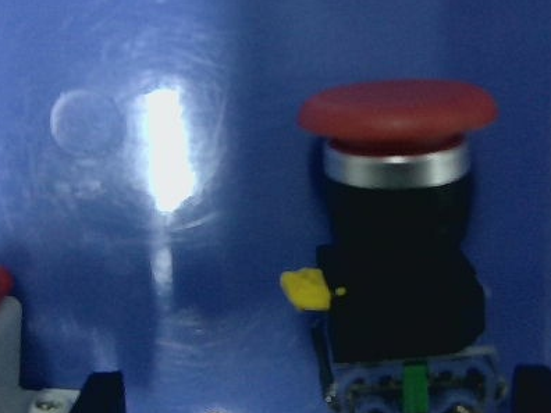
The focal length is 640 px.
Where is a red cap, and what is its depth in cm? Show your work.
Pixel: (381, 116)
Endpoints: (299, 116), (496, 116)
Span in pixels = 496 - 299 = 197 px
Real span ≈ 3.8 cm
Depth = focal length * real span / span in pixels = 640 * 3.8 / 197 = 12.3 cm
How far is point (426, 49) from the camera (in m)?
0.15
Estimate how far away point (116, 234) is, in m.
0.15
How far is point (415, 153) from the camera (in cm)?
12.2
